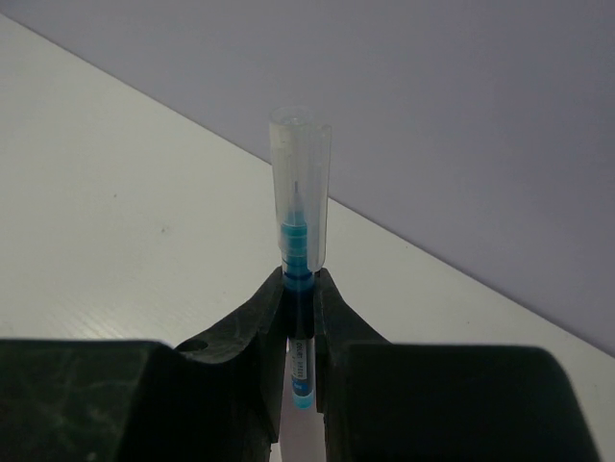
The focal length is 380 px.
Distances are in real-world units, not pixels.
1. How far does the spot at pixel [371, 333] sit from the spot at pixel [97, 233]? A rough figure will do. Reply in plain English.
Close to 408 mm.
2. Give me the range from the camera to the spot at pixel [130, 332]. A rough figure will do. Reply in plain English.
348 mm or so.
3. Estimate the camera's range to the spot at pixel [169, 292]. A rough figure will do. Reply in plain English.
The depth is 372 mm.
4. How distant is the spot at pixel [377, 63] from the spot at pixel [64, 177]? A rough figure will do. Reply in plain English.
I'd say 389 mm.
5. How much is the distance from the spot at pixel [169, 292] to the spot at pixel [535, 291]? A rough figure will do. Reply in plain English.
Approximately 354 mm.
